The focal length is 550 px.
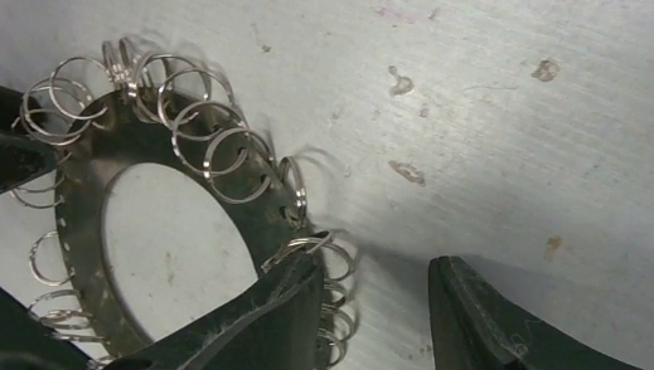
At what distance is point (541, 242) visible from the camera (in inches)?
5.18

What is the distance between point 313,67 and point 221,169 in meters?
0.052

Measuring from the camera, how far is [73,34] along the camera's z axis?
21.2cm

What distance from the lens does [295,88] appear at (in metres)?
0.162

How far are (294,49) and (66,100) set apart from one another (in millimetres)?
114

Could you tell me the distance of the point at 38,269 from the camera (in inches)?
10.88

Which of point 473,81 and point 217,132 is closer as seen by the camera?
point 473,81

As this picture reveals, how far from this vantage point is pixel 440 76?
0.445 ft

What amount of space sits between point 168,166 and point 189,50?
0.144 ft

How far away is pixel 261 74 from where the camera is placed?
6.60 inches

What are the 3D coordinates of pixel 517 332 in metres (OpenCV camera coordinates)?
(0.031, 0.024, 0.085)

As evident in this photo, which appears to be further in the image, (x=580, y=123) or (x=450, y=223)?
(x=450, y=223)

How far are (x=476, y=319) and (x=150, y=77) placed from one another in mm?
147

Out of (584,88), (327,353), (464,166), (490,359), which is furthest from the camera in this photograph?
(327,353)

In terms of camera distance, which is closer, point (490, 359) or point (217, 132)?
point (490, 359)

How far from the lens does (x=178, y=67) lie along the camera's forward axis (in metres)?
0.186

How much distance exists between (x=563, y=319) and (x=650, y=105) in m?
0.057

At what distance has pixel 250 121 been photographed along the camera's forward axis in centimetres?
17.5

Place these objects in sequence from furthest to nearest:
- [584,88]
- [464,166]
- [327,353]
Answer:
[327,353]
[464,166]
[584,88]

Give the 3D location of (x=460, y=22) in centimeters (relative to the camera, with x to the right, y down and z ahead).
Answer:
(3.2, -3.9, 12.9)

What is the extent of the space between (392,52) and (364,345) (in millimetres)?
91

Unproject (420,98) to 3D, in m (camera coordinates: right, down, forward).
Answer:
(0.024, -0.022, 0.140)

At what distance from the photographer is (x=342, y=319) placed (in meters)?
0.175
